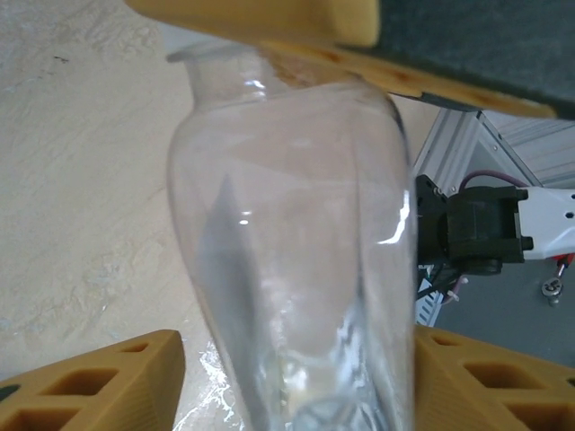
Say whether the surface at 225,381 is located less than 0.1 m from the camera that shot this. No.
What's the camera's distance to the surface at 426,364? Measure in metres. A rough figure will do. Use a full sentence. From where the picture was taken, the surface at 426,364 is about 0.07 m away.
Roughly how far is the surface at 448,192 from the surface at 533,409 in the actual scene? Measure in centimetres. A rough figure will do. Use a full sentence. A string stretched from the surface at 448,192 to the surface at 533,409 would measure 51 cm.
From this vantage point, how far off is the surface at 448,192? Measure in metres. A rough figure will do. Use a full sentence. In camera coordinates, the surface at 448,192 has a depth of 0.52 m.
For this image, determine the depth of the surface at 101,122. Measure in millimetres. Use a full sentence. The surface at 101,122 sits 312 mm from the camera.
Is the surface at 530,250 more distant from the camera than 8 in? Yes.
